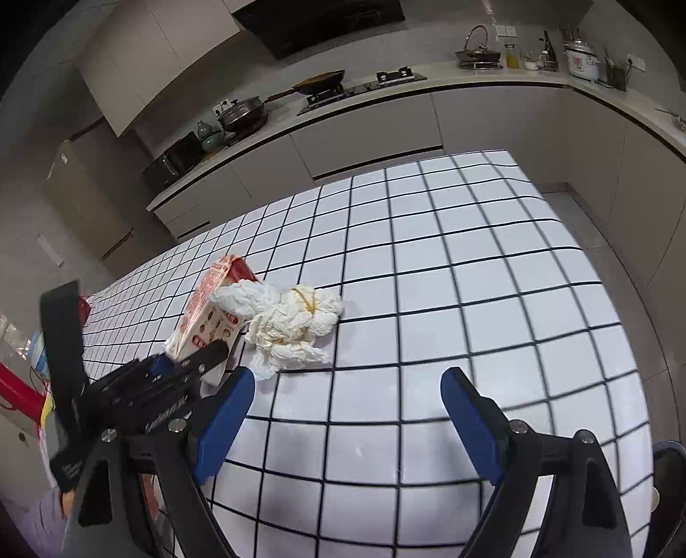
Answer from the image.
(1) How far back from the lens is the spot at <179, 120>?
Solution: Roughly 163.6 cm from the viewpoint.
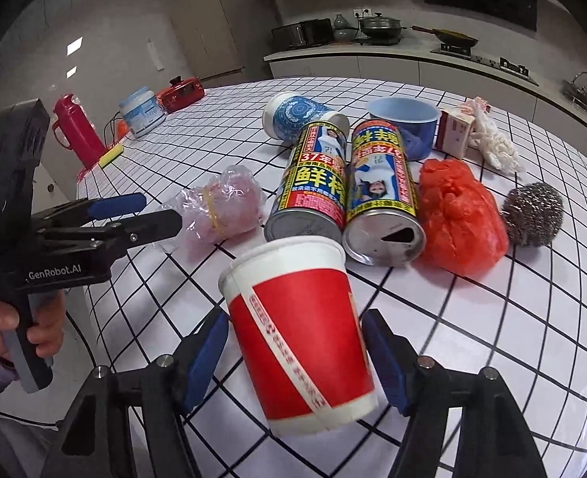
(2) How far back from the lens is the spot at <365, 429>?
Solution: Roughly 9.6 cm from the viewpoint.
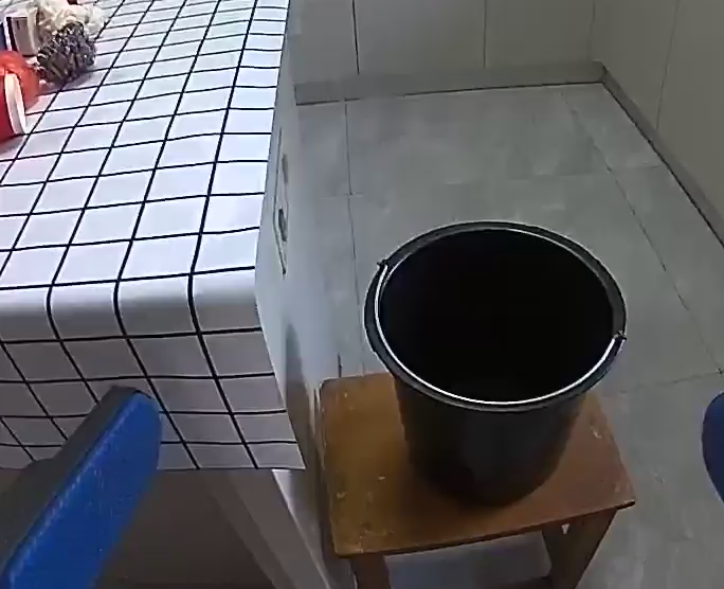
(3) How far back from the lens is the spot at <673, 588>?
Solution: Roughly 98.2 cm from the viewpoint.
